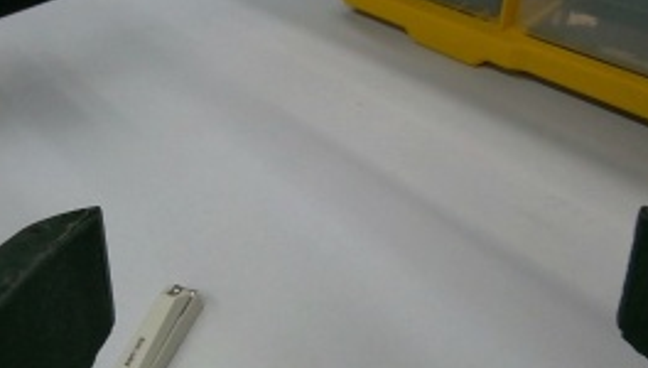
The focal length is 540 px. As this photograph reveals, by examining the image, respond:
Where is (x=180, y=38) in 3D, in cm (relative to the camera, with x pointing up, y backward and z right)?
(10.8, -39.4, -10.6)

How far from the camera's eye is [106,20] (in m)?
0.428

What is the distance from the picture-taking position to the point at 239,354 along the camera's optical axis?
0.663ft

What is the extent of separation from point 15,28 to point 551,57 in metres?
0.405

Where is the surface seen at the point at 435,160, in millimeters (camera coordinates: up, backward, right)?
(12, -273, 57)

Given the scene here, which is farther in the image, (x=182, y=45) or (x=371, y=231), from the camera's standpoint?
(x=182, y=45)

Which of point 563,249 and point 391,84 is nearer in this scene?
point 563,249

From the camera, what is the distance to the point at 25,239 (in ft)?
0.255

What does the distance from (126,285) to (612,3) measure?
26.8 cm

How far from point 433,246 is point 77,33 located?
336mm

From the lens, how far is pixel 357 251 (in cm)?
23.4

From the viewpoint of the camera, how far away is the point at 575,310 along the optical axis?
20.4 centimetres

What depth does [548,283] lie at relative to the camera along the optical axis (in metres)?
0.214

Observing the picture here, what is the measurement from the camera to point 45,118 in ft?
1.087

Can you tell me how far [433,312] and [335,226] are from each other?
0.061 meters

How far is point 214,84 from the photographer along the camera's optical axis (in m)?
0.343

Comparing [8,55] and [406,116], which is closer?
[406,116]
